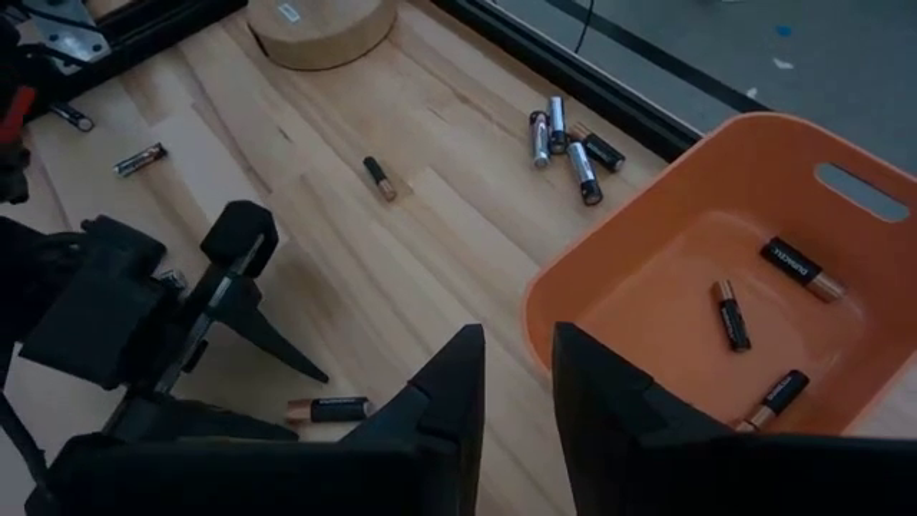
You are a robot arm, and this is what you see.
Would the horizontal pixel coordinate of the centre be larger than that of the small dark battery located at (731, 314)? Answer: no
If only the right half of the picture were kept, would the small dark battery located at (731, 314) be cropped out? Answer: no
